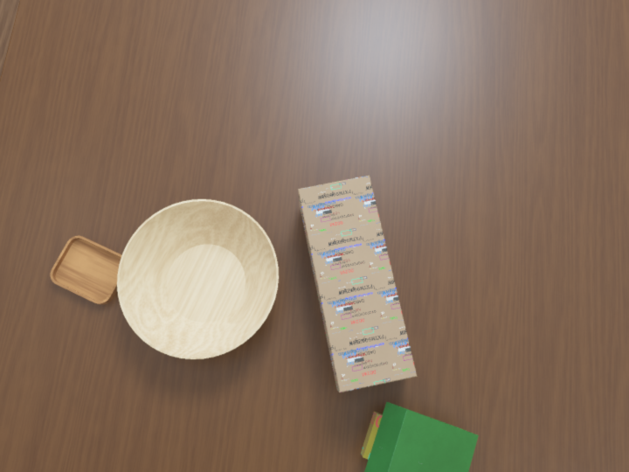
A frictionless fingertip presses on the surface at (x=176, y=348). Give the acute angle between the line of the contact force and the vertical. 55 deg
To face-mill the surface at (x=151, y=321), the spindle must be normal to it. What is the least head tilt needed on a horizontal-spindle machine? 42 deg
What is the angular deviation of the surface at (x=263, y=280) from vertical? 42 deg
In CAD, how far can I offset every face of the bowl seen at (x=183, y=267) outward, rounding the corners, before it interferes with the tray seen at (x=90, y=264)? 29 mm
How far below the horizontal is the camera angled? 77 deg
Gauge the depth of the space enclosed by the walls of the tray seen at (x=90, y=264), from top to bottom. 8 mm
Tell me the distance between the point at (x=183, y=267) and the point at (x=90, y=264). 114 mm
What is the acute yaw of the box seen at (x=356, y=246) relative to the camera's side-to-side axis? 79 deg
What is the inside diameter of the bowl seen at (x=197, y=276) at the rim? 175 mm
